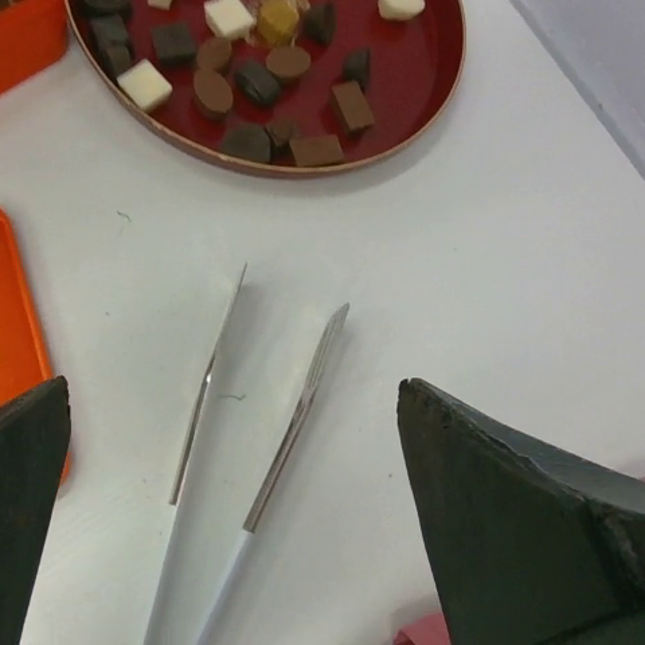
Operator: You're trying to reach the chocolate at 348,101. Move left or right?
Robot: Right.
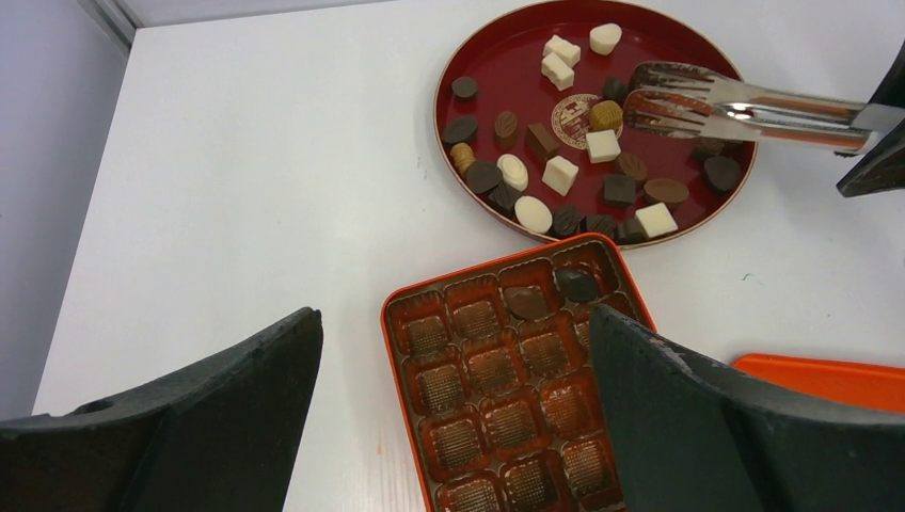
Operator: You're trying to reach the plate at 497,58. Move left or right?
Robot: Right.
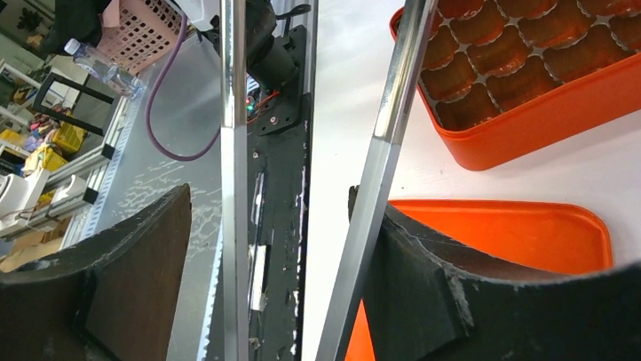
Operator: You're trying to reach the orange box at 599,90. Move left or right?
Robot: Right.
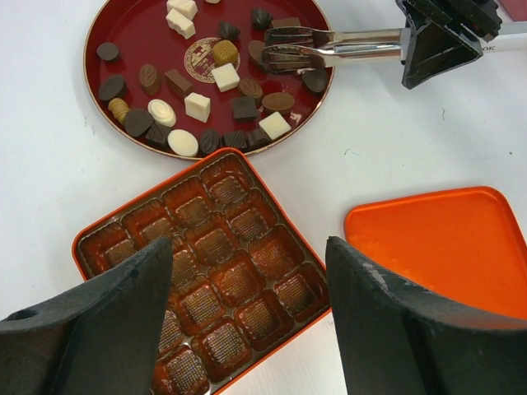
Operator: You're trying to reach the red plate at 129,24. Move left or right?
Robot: Left.
